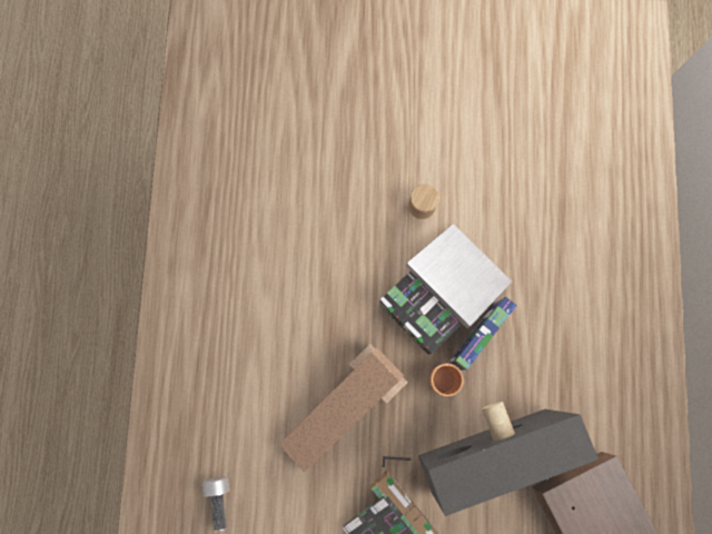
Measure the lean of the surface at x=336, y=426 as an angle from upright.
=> About 68°
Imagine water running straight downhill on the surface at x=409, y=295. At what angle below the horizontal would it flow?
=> About 0°
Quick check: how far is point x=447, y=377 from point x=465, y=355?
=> About 78 millimeters
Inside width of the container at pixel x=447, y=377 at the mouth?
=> About 42 millimeters
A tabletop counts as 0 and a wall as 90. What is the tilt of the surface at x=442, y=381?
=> About 0°
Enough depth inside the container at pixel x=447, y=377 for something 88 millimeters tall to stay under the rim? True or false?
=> False
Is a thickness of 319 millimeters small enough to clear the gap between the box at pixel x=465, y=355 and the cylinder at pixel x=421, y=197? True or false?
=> False
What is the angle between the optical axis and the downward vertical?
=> About 10°
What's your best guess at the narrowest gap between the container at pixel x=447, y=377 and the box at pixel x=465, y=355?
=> About 5 millimeters
